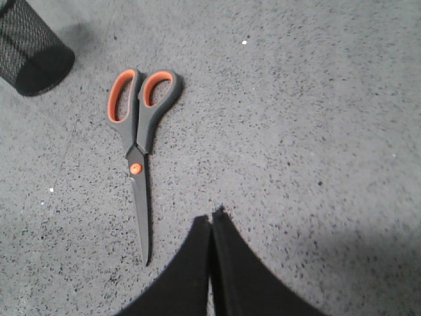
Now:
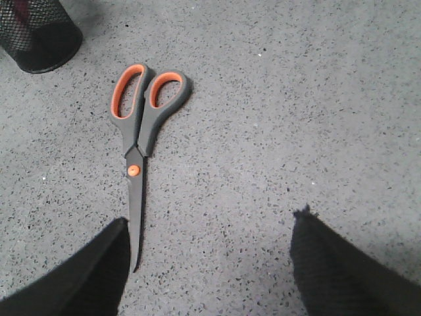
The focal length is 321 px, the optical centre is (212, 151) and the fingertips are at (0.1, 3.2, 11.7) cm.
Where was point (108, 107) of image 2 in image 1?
[105, 114]
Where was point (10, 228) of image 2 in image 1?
[25, 241]
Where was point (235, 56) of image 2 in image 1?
[221, 47]
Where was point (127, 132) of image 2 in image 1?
[125, 134]
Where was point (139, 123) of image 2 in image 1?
[136, 123]
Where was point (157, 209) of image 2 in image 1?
[163, 202]
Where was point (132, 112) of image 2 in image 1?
[128, 114]
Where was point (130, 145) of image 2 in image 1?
[130, 145]
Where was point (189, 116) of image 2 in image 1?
[183, 110]
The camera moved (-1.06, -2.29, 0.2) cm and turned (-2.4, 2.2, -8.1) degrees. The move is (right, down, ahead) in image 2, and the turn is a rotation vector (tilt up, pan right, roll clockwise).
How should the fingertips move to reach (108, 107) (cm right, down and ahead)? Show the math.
In image 1: (105, 114)
Lens distortion: small
With the camera's turn undone = (105, 114) rotated by (2.4, -2.2, 8.1) degrees = (98, 84)
Shift in y = 84 - 107 = -23 px
Pixels from centre = 84 - 151 = -67 px
Depth = (focal length * move down - pixels from centre * move ahead) / shift = (321 * (-2.29) - (-67) * 0.2) / (-23) = (-735.09 - (-13.4)) / (-23) = -721.69 / (-23) = 31.4 cm
Right of the camera = (x - centre x) * depth / focal length = (108 - 212) * 31.4 / 321 = -10.2 cm
Down from the camera = (y - centre y) * depth / focal length = (107 - 151) * 31.4 / 321 = -4.3 cm
Offset = (right, down, depth) - fingertips = (-10.2, -4.3, 31.4) - (0.1, 3.2, 11.7) = (-10.3, -7.5, 19.7) cm
Between the fingers? no
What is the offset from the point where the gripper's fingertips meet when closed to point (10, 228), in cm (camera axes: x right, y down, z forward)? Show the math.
In image 1: (25, 241)
Lens distortion: small
With the camera's turn undone = (25, 241) rotated by (2.4, -2.2, 8.1) degrees = (0, 200)
Shift in y = 200 - 228 = -28 px
Pixels from centre = 200 - 151 = 49 px
Depth = (focal length * move down - pixels from centre * move ahead) / shift = (321 * (-2.29) - 49 * 0.2) / (-28) = (-735.09 - 9.8) / (-28) = -744.89 / (-28) = 26.6 cm
Right of the camera: about -16.5 cm
Down from the camera: about 6.3 cm
Offset = (right, down, depth) - fingertips = (-16.5, 6.3, 26.6) - (0.1, 3.2, 11.7) = (-16.6, 3.1, 14.9) cm
Between the fingers? no
